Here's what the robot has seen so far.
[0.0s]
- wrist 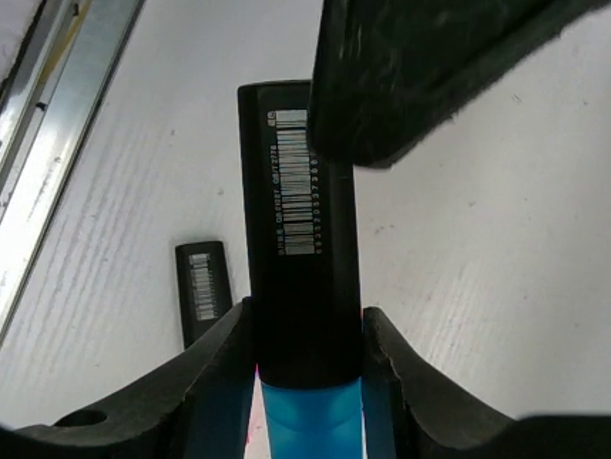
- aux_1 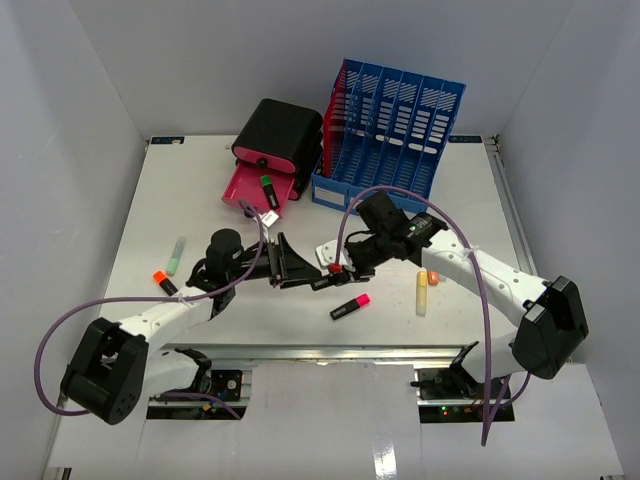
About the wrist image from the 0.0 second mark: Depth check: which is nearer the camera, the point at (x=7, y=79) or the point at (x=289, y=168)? the point at (x=289, y=168)
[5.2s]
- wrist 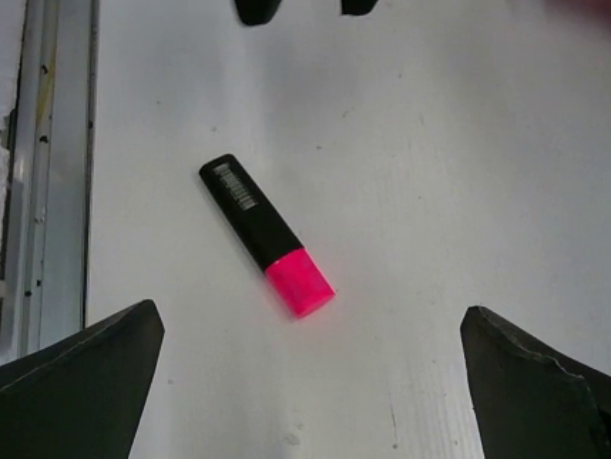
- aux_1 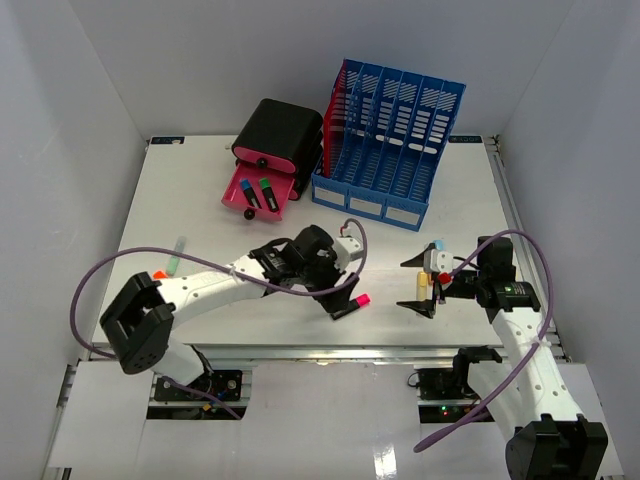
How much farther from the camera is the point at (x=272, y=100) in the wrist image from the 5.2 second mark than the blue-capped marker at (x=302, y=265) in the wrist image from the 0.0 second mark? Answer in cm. 23.7 cm
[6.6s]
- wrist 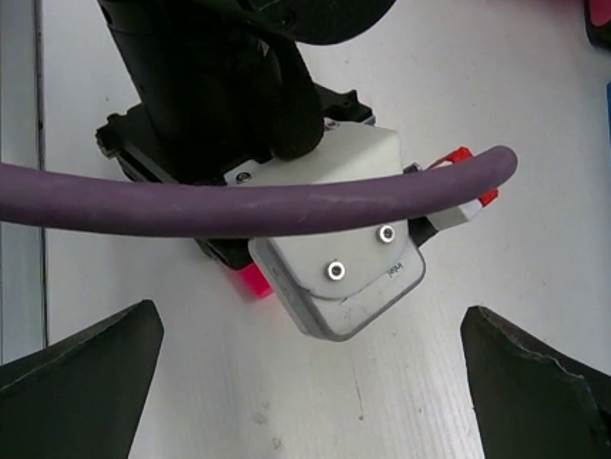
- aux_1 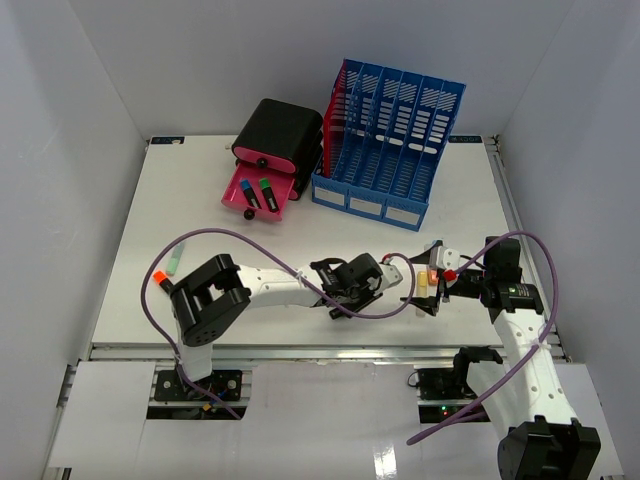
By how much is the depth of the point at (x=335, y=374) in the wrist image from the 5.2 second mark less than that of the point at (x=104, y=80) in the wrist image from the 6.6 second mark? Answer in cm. 6.3 cm
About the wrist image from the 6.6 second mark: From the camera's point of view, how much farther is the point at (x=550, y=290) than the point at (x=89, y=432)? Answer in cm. 24.9 cm
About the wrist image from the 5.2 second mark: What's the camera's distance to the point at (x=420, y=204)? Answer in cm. 35.4 cm
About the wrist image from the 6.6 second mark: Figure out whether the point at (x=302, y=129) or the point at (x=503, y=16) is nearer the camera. the point at (x=302, y=129)
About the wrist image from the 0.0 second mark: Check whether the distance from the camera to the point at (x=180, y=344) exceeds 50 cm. no
